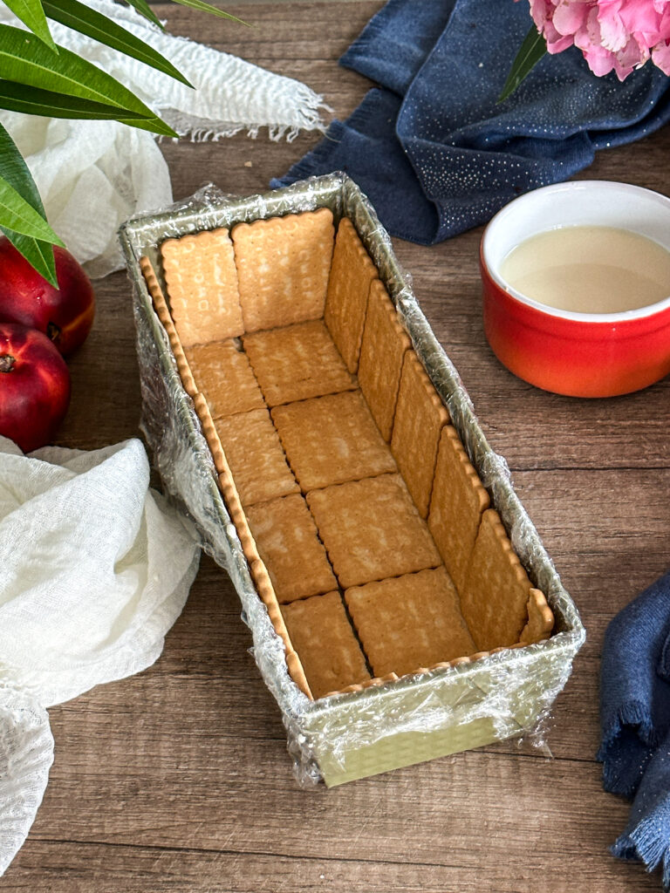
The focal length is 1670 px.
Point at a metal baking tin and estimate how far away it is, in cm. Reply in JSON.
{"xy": [194, 486], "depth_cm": 63.3}
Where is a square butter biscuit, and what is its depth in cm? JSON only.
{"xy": [418, 431], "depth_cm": 66.8}
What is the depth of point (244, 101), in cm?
84.6
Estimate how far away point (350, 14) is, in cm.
90.7
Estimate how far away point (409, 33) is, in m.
0.880
